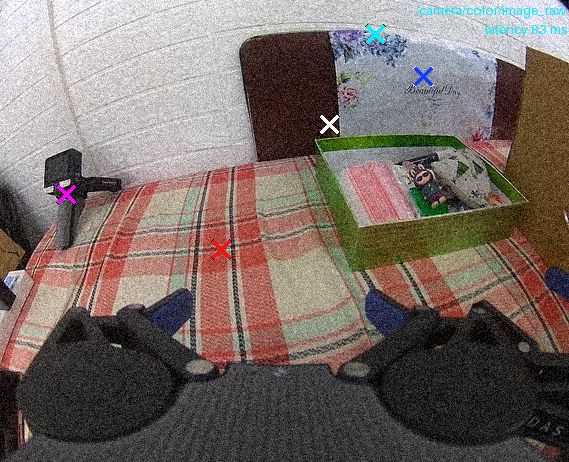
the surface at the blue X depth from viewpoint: 430 mm
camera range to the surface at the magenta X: 373 mm
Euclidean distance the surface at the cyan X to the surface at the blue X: 141 mm
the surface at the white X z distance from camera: 487 mm
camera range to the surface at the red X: 335 mm
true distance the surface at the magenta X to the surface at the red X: 332 mm
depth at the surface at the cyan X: 378 mm
